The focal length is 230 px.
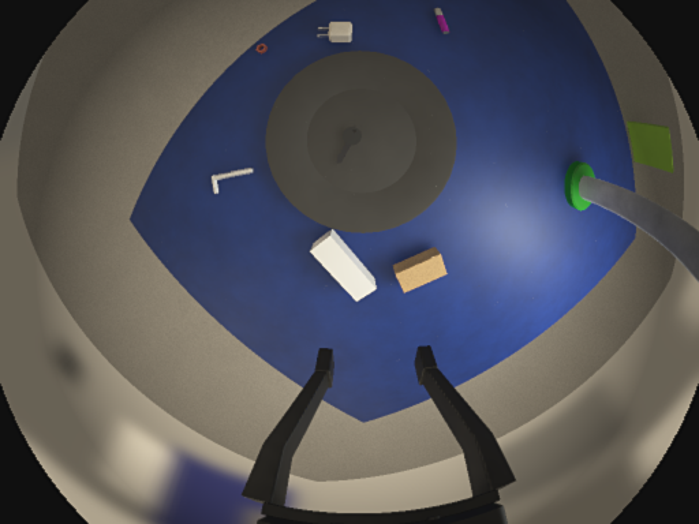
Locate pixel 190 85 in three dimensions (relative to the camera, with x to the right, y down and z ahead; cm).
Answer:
(-77.1, -85.7, 68.6)

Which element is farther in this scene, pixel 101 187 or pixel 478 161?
pixel 101 187

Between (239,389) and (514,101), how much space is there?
2.328 m

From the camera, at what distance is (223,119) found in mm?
243

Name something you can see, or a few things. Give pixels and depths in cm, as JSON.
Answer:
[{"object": "hex key", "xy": [228, 175], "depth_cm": 27.3}, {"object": "block", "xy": [343, 265], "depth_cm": 30.4}, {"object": "plate", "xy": [385, 152], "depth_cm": 26.3}, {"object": "charger", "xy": [337, 32], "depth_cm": 17.5}, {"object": "box", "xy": [419, 269], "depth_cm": 30.8}, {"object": "battery", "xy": [441, 21], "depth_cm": 16.5}]

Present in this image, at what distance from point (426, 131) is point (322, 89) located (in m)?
0.139

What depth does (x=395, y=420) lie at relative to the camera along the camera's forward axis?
1825 mm

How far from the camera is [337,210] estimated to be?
29.0cm

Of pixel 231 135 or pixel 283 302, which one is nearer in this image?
pixel 231 135

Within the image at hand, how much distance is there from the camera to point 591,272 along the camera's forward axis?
0.334m

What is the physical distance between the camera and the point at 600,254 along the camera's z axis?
313mm

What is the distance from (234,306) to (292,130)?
1.023 ft

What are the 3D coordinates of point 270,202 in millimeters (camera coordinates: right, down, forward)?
(-108, -82, 298)

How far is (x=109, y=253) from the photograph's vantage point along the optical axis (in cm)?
109.5

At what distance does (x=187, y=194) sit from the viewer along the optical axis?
0.289 metres

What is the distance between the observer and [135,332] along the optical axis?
4.803ft

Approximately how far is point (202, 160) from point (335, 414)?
213.1 cm
